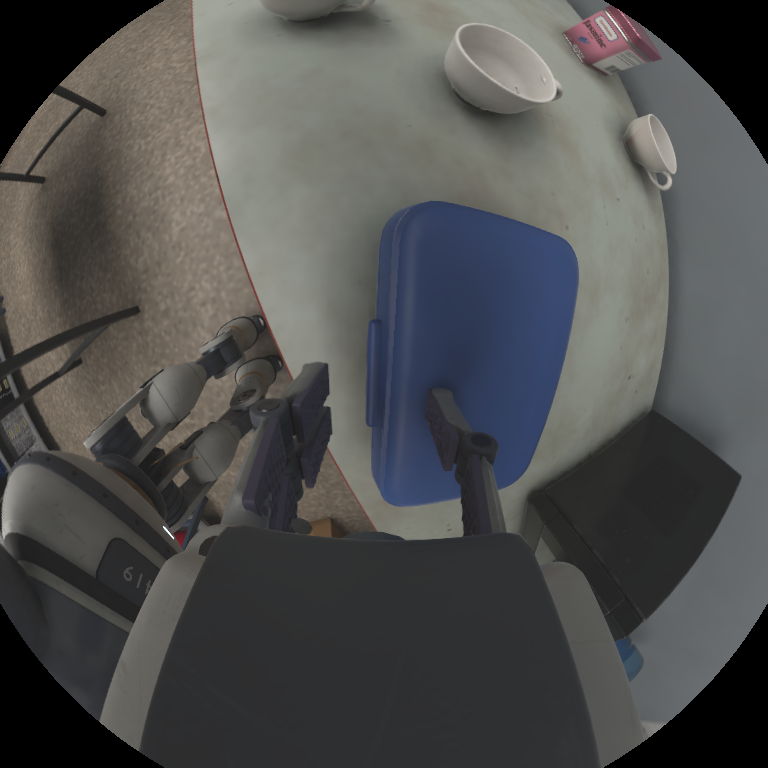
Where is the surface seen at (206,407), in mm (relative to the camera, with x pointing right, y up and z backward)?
(-785, -104, -996)

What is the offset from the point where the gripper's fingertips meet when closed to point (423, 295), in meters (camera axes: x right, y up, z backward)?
(0.022, 0.059, 0.009)

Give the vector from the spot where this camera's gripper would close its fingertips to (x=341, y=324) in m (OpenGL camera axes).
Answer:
(-0.029, 0.061, -0.063)

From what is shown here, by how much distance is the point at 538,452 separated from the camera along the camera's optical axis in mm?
304

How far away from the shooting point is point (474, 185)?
0.17 m

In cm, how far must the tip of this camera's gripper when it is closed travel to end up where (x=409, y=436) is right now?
3.3

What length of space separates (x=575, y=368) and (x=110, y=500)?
1.801 feet

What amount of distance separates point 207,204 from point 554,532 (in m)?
1.30

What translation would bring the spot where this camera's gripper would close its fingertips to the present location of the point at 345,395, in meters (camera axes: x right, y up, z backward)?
(-0.029, 0.007, -0.087)

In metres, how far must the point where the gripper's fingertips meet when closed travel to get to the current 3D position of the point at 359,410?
0.10

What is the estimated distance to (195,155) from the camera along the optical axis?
56.7cm

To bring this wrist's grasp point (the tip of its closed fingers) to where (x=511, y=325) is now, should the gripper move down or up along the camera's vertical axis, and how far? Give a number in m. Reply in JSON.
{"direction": "up", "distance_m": 0.050}

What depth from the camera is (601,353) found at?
26.2 centimetres

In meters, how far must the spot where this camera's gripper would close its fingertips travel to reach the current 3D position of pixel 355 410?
0.10

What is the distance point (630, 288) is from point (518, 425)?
0.956ft

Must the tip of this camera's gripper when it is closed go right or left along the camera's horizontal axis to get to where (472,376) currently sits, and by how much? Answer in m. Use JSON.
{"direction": "right", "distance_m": 0.054}

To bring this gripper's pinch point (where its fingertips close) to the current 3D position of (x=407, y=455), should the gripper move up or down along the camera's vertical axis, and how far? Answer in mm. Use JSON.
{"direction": "down", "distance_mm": 28}

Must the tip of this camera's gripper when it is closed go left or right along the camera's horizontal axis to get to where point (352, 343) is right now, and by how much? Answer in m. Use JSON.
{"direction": "left", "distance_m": 0.021}

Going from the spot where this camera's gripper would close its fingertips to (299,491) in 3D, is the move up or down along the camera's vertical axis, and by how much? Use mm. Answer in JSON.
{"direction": "down", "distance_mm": 30}

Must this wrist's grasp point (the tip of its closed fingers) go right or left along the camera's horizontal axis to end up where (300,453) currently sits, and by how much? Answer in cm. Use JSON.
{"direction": "left", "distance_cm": 3.4}
